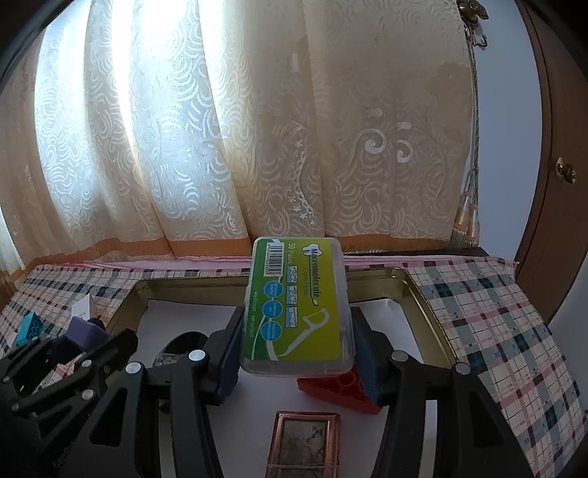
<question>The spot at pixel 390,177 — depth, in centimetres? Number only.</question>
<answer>24.9</answer>
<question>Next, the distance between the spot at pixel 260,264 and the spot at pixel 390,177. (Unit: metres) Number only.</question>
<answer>0.210</answer>
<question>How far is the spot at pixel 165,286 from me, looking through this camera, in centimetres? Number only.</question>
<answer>21.8</answer>
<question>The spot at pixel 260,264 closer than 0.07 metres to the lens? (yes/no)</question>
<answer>No</answer>
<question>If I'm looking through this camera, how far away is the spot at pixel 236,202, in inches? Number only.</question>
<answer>11.1</answer>
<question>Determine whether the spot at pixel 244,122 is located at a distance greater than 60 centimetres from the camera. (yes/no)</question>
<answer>No</answer>
